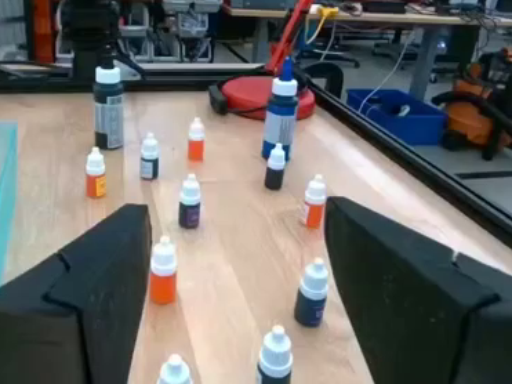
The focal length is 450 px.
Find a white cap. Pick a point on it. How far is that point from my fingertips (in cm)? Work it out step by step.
Where the fingertips would meet: pixel (240, 213), depth ≈ 10.9 cm
White cap: pixel (162, 250), depth ≈ 30.3 cm
Forward = object depth - fingertip depth = 30.3 - 10.9 = 19.4 cm
Right of the fingertips ≈ -3.4 cm
Down from the fingertips ≈ 5.9 cm
Straight-line distance = √(forward² + right² + down²) = √(19.4² + (-3.4)² + 5.9²) = 20.6 cm
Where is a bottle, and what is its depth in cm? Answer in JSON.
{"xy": [315, 278], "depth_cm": 28.9}
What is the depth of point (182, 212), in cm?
39.2
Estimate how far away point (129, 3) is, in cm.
241.7
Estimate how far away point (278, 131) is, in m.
0.516
